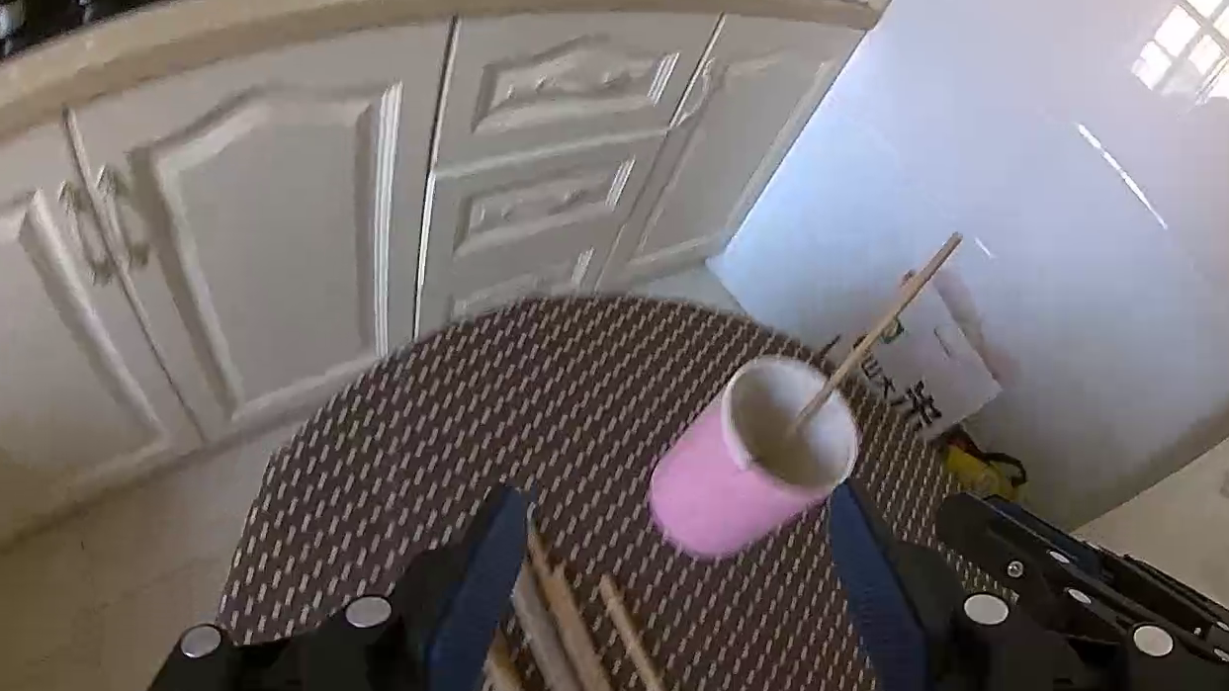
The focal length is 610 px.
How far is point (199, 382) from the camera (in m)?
0.657
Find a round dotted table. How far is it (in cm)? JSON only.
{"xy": [515, 400], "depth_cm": 37.3}
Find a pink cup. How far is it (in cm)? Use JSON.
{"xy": [740, 470], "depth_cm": 28.5}
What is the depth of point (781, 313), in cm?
142.7
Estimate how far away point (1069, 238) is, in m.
0.879
